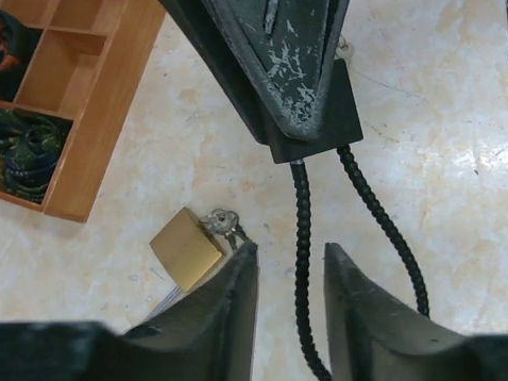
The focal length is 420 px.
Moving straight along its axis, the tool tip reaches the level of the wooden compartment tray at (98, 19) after 36 cm.
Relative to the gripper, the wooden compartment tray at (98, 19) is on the left.
